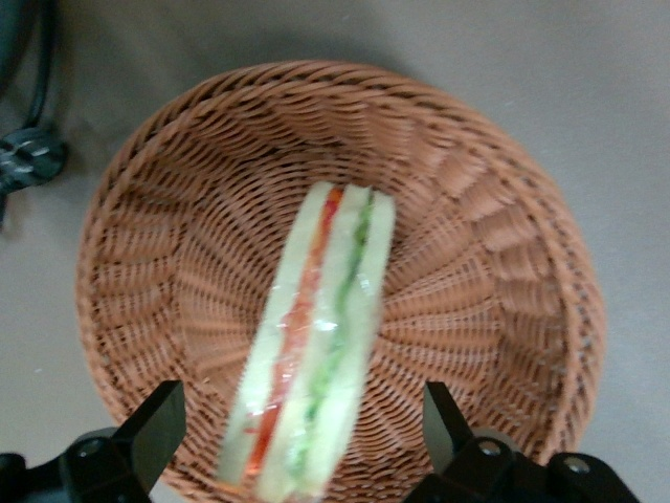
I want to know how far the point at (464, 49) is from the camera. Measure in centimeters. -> approx. 21.9 cm
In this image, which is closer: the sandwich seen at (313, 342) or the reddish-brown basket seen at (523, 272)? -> the sandwich
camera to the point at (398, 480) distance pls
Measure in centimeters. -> approx. 26.5 cm
